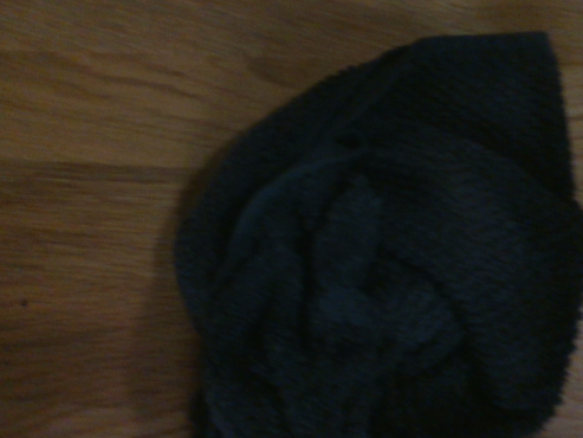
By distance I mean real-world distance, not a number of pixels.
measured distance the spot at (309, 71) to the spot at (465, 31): 6.5 cm
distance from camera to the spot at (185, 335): 28.3 cm
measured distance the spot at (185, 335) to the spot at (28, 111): 11.6 cm
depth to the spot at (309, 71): 29.3 cm
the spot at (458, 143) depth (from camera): 25.9 cm
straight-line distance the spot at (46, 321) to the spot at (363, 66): 16.0 cm
